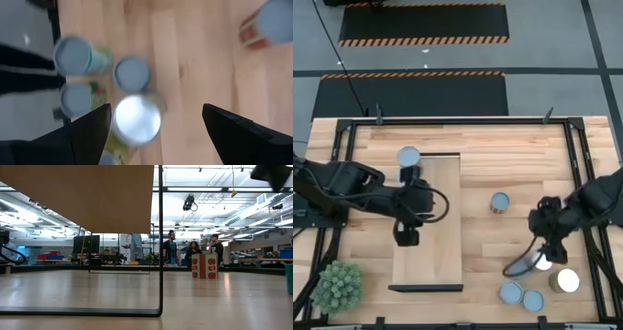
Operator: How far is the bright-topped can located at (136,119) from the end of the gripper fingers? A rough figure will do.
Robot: 88 millimeters
